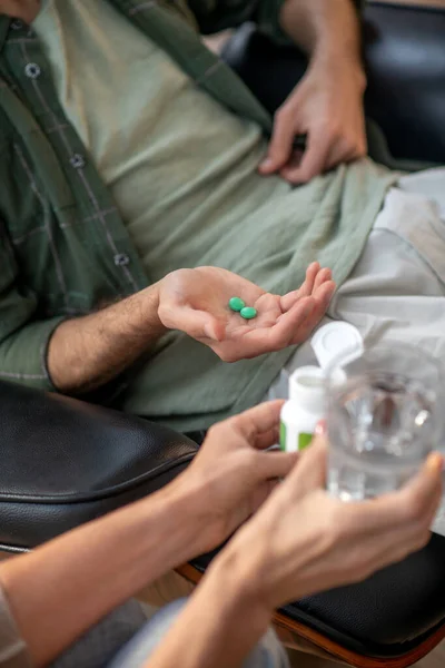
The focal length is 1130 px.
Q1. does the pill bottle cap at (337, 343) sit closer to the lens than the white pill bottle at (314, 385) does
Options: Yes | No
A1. No

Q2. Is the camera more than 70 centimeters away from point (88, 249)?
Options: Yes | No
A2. Yes

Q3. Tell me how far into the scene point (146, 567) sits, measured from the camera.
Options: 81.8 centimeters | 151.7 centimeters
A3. 81.8 centimeters

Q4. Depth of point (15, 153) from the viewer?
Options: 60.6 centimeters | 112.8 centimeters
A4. 112.8 centimeters

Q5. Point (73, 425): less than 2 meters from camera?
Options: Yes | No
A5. Yes

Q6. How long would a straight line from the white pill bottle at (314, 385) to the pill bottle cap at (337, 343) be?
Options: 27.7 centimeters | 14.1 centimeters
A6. 14.1 centimeters

